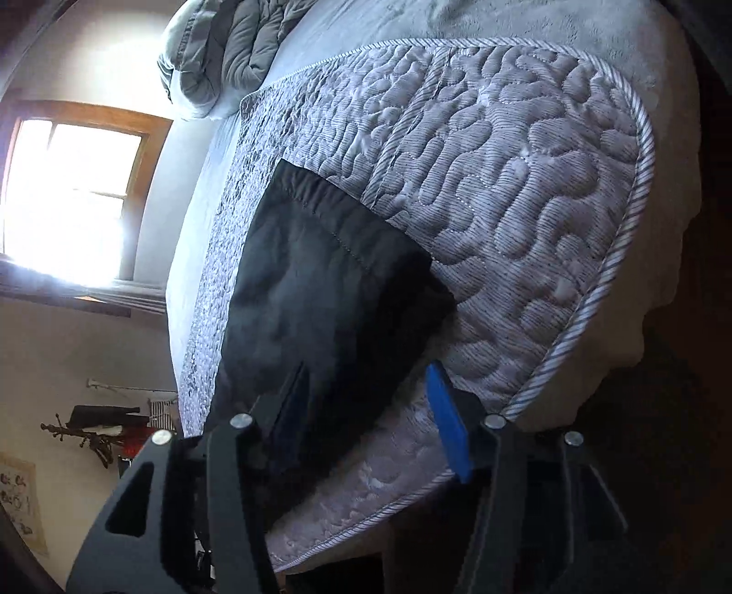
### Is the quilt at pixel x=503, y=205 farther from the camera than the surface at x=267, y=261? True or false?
false

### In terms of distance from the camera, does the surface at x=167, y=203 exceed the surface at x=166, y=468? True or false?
true

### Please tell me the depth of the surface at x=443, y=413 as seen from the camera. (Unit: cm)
9 centimetres

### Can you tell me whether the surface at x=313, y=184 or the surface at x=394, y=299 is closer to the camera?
the surface at x=394, y=299

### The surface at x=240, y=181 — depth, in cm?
52 centimetres

